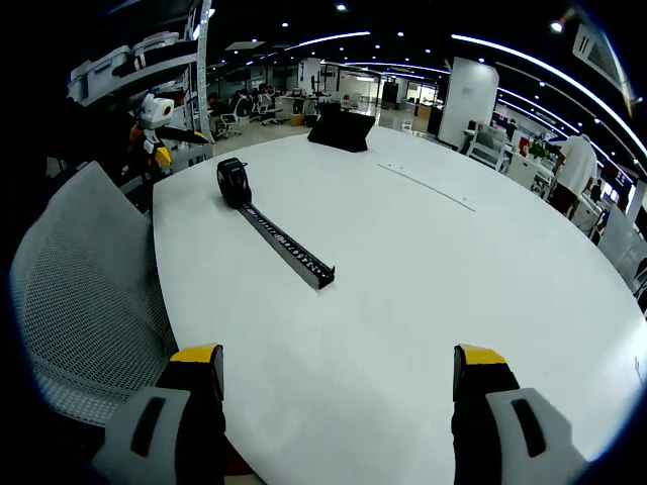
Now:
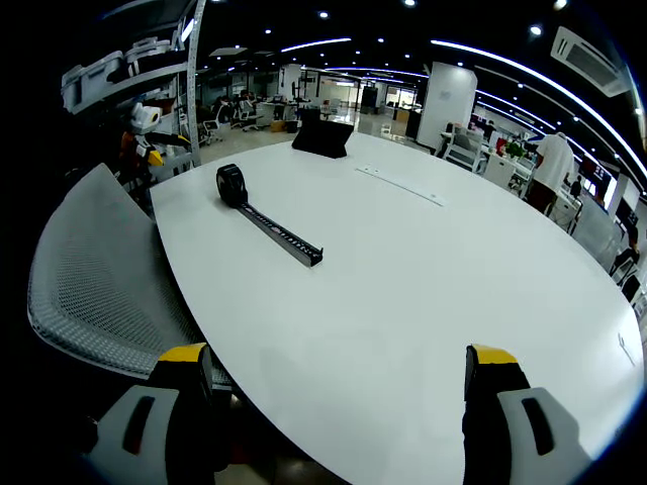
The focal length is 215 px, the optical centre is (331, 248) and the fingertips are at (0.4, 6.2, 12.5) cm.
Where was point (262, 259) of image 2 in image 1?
[260, 275]
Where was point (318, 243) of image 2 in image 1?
[329, 260]
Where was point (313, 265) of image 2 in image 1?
[322, 288]
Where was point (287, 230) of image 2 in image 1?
[293, 240]
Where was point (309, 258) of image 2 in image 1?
[317, 278]
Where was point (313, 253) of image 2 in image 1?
[323, 272]
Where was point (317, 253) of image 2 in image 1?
[328, 272]
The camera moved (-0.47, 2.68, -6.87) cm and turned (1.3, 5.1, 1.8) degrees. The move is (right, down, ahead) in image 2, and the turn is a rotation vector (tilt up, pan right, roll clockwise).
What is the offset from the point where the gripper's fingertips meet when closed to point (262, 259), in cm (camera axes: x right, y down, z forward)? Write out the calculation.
Match in image 1: (260, 275)
Lens distortion: small
With the camera's turn undone = (260, 275) rotated by (-1.3, -5.1, -1.8) degrees = (239, 284)
Shift in y = 284 - 259 = 25 px
Pixels from centre = 284 - 248 = 36 px
Depth = (focal length * move down - pixels from centre * move ahead) / shift = (215 * 2.68 - 36 * (-6.87)) / 25 = (576.2 - (-247.32)) / 25 = 823.52 / 25 = 32.9 cm
Right of the camera: about -11.1 cm
Down from the camera: about 1.8 cm
From the fingertips = (right, down, depth) - fingertips = (-11.1, 1.8, 32.9) - (0.4, 6.2, 12.5) = (-11.5, -4.4, 20.4) cm
Between the fingers? no
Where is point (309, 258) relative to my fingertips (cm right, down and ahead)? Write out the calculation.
Match in image 1: (317, 278)
Lens distortion: small
With the camera's turn undone = (317, 278) rotated by (-1.3, -5.1, -1.8) degrees = (299, 284)
Shift in y = 284 - 258 = 26 px
Pixels from centre = 284 - 248 = 36 px
Depth = (focal length * move down - pixels from centre * move ahead) / shift = (215 * 2.68 - 36 * (-6.87)) / 26 = (576.2 - (-247.32)) / 26 = 823.52 / 26 = 31.7 cm
Right of the camera = (x - centre x) * depth / focal length = (309 - 331) * 31.7 / 215 = -3.2 cm
Down from the camera = (y - centre y) * depth / focal length = (258 - 248) * 31.7 / 215 = 1.5 cm
From the fingertips = (right, down, depth) - fingertips = (-3.2, 1.5, 31.7) - (0.4, 6.2, 12.5) = (-3.6, -4.7, 19.2) cm
Between the fingers? no
